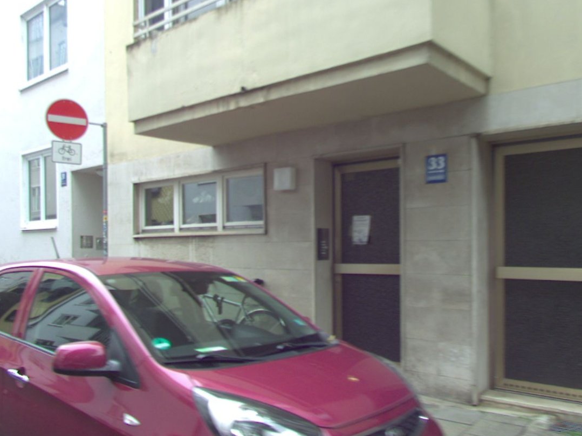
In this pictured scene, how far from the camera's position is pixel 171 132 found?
19.4ft

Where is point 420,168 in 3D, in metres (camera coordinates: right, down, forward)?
(1.19, -0.44, 5.01)

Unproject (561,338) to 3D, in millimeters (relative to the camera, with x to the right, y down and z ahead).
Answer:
(2229, 971, 4435)

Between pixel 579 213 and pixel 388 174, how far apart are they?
180 cm

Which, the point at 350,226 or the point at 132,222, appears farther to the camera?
the point at 132,222

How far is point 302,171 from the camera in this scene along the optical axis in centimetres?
592

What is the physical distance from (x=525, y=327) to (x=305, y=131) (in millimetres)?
2912

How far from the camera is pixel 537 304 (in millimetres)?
4606

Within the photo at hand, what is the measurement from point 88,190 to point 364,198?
19.8 feet

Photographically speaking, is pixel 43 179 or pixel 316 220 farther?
pixel 43 179

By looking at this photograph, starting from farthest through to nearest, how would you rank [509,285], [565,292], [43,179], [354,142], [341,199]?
[43,179], [341,199], [354,142], [509,285], [565,292]

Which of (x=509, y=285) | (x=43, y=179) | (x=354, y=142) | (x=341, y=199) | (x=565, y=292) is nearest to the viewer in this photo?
(x=565, y=292)

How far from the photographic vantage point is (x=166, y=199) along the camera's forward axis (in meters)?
8.99

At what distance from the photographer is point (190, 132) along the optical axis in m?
5.97

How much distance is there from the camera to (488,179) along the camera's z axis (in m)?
4.86

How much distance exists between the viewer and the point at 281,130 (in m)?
6.03

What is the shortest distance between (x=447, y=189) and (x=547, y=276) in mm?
1088

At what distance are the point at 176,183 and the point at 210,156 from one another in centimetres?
81

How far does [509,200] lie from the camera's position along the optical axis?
4822 mm

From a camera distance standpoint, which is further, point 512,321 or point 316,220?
point 316,220

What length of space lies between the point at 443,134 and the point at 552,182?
1.00 metres

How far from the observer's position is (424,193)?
4.99 meters

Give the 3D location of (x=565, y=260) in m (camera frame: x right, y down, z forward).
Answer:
(2.26, 0.34, 4.47)
